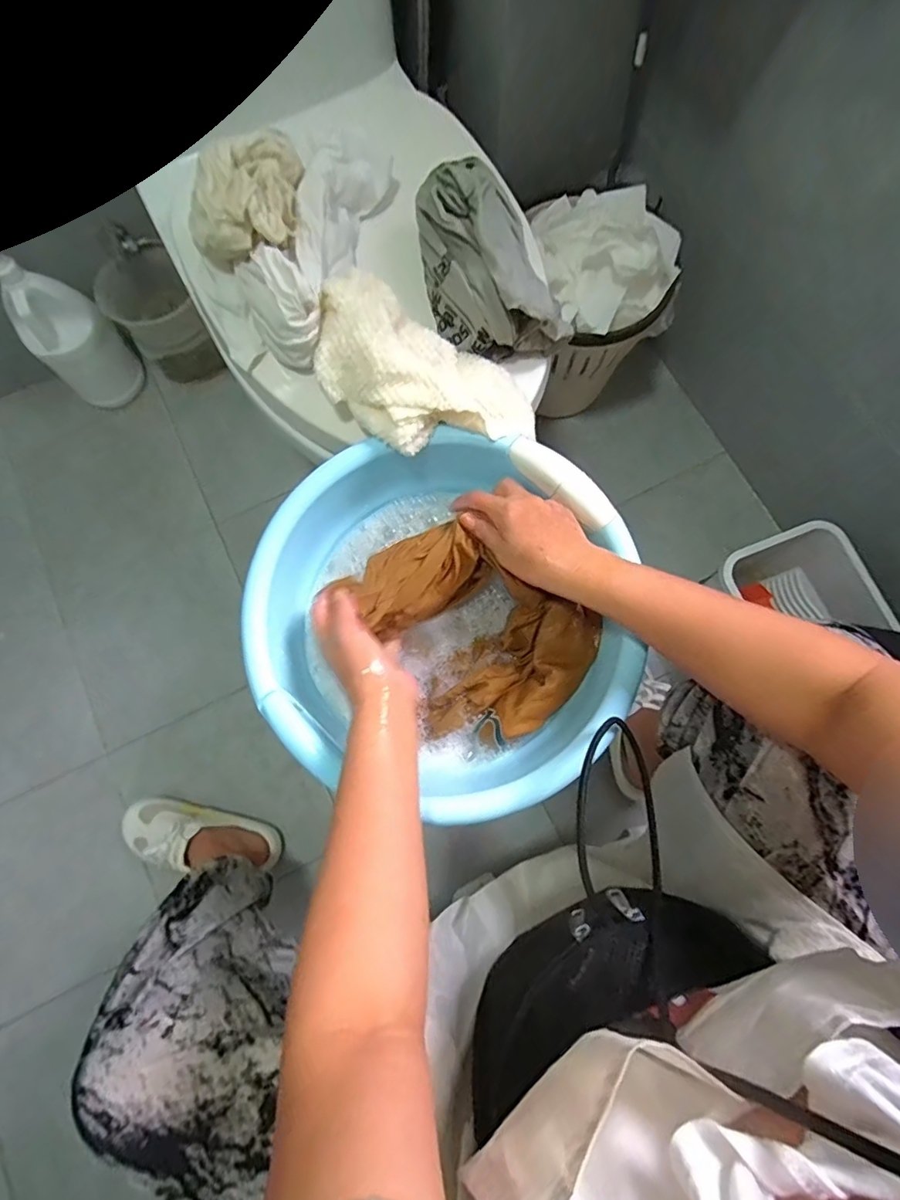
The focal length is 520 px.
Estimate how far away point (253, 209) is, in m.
0.449
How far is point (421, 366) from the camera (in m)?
0.440
